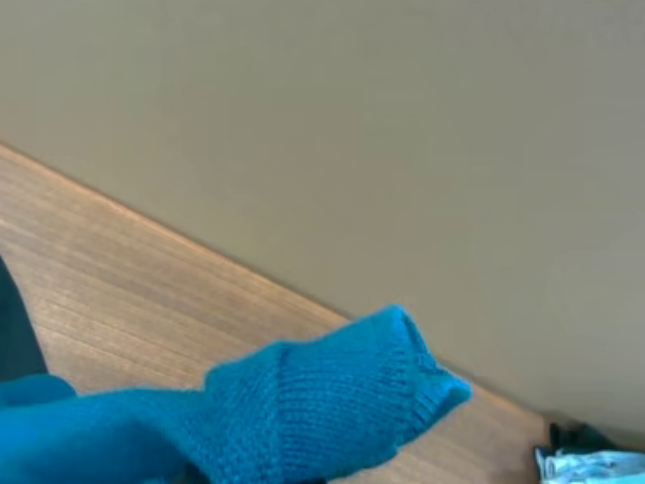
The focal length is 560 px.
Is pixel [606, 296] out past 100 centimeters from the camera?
No

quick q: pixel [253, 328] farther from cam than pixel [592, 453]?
No

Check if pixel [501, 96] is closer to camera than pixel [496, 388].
Yes

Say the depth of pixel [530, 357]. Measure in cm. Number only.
69.6

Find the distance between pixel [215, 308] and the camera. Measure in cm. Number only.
59.9

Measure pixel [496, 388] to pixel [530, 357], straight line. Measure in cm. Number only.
8.1

